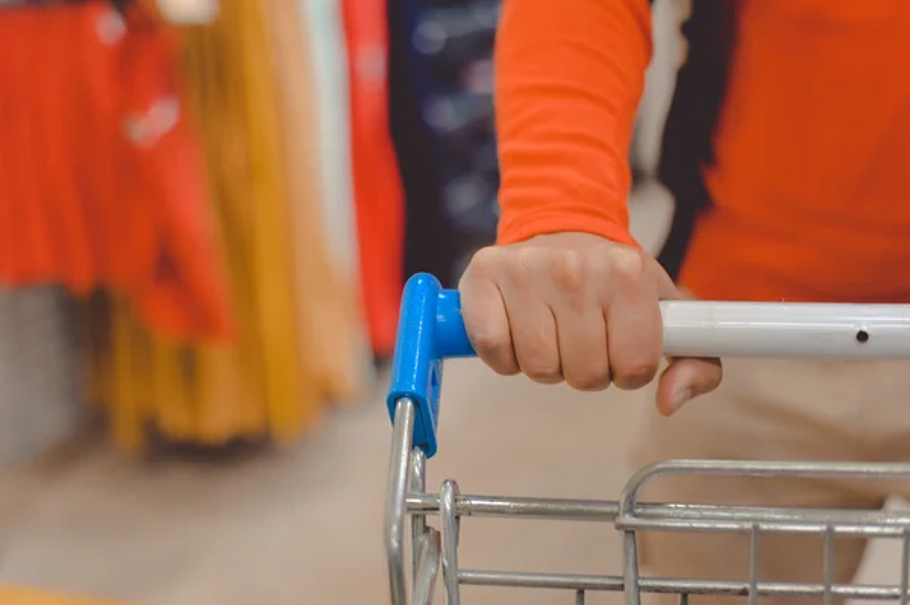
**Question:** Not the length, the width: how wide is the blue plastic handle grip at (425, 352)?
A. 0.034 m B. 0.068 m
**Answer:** A.

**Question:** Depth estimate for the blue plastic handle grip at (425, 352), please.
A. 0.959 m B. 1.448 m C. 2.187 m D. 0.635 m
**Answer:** D.

